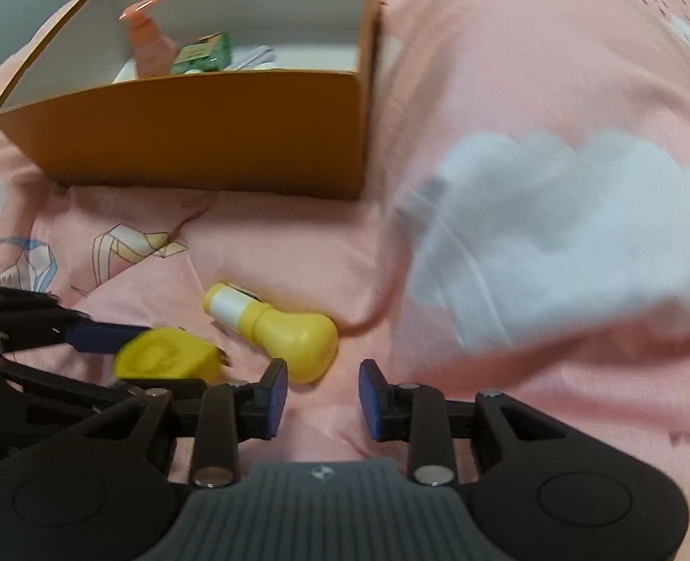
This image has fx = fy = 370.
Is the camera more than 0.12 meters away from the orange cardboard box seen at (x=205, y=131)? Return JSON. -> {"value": true}
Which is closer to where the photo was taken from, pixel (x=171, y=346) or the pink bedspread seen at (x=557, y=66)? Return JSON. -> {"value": "pink bedspread seen at (x=557, y=66)"}
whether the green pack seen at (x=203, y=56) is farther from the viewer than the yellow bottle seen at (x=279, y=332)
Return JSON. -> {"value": true}
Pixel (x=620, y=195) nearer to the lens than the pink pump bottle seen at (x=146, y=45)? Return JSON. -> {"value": true}
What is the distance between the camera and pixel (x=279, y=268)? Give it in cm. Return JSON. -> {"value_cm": 22.1}
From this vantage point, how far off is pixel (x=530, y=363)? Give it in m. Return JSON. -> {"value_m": 0.145}
